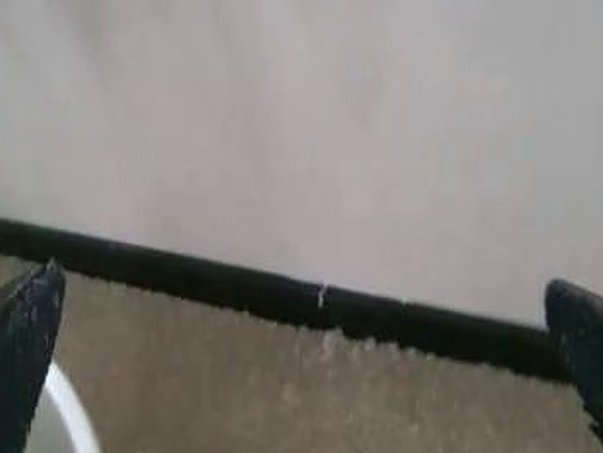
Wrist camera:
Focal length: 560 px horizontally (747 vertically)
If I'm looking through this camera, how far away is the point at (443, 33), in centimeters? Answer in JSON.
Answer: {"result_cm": 37.7}
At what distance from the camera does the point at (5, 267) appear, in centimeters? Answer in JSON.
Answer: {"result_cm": 66.0}
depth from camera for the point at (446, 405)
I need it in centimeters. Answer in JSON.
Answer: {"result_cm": 54.2}
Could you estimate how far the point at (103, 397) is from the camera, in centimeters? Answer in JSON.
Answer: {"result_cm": 57.1}
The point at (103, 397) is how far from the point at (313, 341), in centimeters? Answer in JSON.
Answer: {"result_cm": 23.1}
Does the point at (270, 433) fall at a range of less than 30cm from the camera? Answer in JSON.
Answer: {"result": false}
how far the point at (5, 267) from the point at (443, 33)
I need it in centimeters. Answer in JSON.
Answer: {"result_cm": 56.0}
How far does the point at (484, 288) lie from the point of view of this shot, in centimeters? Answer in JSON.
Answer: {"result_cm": 51.2}
